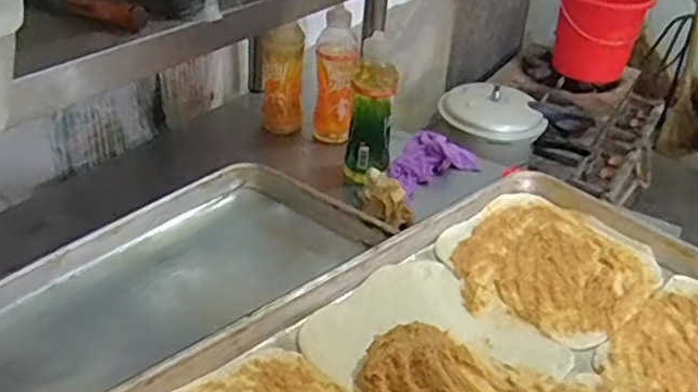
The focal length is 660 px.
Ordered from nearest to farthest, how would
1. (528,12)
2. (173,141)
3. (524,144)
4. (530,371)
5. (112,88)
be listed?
(530,371) → (112,88) → (173,141) → (524,144) → (528,12)

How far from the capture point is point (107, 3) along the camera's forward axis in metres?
0.678

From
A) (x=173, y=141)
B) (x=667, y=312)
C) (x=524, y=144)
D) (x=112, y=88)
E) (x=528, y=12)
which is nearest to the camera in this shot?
(x=667, y=312)

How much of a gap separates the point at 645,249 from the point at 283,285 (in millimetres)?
386

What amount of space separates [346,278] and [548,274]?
209 millimetres

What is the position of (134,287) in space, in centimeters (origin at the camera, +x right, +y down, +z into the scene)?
(-21.3, 9.0, 66.1)

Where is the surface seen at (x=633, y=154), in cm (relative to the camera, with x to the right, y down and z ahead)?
(102.1, -14.8, 236.2)

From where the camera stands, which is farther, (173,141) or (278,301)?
(173,141)

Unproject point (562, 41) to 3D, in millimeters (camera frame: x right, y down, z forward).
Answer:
(781, -564, 2402)

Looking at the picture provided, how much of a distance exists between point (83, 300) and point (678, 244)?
0.601 metres

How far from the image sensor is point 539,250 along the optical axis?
27.32 inches

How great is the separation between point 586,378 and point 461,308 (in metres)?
0.121

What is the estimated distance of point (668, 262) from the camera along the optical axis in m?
0.690

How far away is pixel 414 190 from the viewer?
102.7 centimetres

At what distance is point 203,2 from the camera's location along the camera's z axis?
0.711 m

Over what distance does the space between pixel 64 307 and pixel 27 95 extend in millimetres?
413

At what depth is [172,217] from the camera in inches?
28.86

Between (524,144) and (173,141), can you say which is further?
(524,144)

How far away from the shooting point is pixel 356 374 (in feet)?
1.752

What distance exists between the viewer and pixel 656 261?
2.280 ft

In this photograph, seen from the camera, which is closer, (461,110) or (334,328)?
(334,328)

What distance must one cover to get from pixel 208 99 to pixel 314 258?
0.622 m

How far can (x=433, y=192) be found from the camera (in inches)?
41.31
